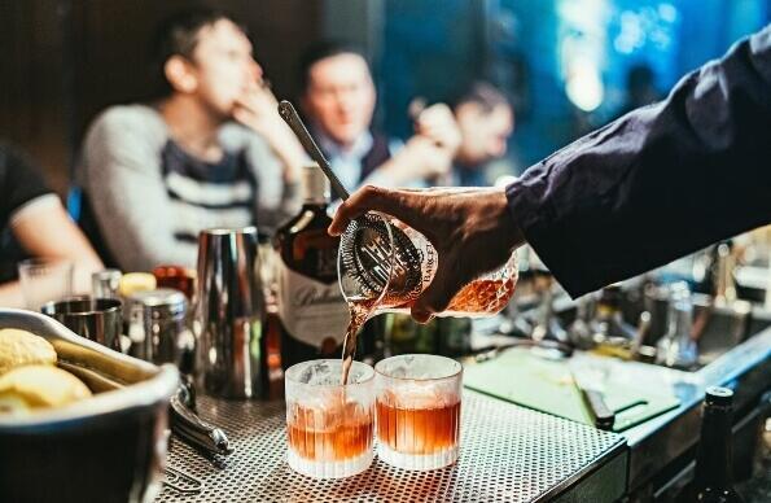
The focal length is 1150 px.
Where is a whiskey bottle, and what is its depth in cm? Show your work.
Pixel: (310, 278)
Edges: (310, 166), (310, 358)
Span in pixels = 358 - 166 = 192 px
Real span ~ 20.2 cm
Distance = focal length * real span / span in pixels = 1150 * 20.2 / 192 = 121.0 cm
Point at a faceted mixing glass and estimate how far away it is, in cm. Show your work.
Pixel: (410, 271)
Edges: (338, 253), (509, 297)
Span in pixels = sqrt((509 - 338)**2 + (297 - 253)**2) = 177 px
Real span ~ 15.7 cm
Distance = focal length * real span / span in pixels = 1150 * 15.7 / 177 = 102.0 cm
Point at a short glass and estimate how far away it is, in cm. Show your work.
Pixel: (329, 419)
Edges: (328, 359), (331, 477)
Span in pixels = sqrt((331 - 328)**2 + (477 - 359)**2) = 118 px
Real span ~ 10.3 cm
Distance = focal length * real span / span in pixels = 1150 * 10.3 / 118 = 100.4 cm
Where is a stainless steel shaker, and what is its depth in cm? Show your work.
Pixel: (230, 314)
Edges: (226, 228), (232, 397)
Span in pixels = sqrt((232 - 226)**2 + (397 - 228)**2) = 169 px
Real span ~ 17.6 cm
Distance = focal length * real span / span in pixels = 1150 * 17.6 / 169 = 119.8 cm
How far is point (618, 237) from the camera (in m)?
0.994
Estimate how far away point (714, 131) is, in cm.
97.4
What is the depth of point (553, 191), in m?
0.993
